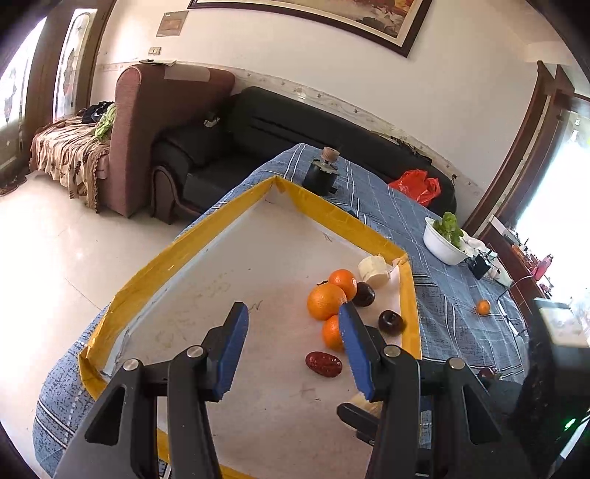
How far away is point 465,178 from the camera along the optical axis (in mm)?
1489

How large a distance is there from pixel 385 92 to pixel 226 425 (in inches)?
74.81

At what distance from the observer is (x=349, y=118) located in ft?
4.859

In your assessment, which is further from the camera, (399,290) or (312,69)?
(312,69)

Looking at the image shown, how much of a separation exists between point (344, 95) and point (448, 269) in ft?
5.012

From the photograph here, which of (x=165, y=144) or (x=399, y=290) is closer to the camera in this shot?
(x=399, y=290)

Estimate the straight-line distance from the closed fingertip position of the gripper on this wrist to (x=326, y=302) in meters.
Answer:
0.072

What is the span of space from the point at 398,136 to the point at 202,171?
143.0cm

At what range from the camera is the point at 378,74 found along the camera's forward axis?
123.4 cm

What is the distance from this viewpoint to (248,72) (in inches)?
53.81

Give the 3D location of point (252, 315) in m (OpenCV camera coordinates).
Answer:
(-0.036, 0.058, 0.186)

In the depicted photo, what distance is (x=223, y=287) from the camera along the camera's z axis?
0.194 metres

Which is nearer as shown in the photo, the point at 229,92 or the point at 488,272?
the point at 488,272

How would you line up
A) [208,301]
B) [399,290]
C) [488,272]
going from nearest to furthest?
[208,301] < [399,290] < [488,272]

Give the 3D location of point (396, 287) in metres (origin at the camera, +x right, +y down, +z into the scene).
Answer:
(0.142, 0.055, 0.289)

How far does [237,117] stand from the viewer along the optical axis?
137.2 centimetres

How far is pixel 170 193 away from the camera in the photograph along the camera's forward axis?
113.8 cm

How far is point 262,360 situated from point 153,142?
1.305 m

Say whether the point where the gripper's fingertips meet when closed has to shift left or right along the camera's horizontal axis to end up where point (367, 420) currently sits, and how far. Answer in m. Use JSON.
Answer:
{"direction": "right", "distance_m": 0.047}

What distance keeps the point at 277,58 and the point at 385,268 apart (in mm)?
1804

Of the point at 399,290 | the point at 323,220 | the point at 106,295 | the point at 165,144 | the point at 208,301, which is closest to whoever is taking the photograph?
the point at 208,301

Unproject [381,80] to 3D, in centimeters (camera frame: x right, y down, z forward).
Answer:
(65.3, -125.3, 125.2)

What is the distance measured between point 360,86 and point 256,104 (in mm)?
780

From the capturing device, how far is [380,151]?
141.4 centimetres

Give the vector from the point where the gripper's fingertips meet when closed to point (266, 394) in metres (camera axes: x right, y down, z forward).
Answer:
(-0.020, 0.072, 0.010)

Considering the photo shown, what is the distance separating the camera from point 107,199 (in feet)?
3.414

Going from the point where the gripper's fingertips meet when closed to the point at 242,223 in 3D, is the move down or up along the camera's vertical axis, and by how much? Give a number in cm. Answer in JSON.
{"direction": "up", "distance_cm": 6.5}
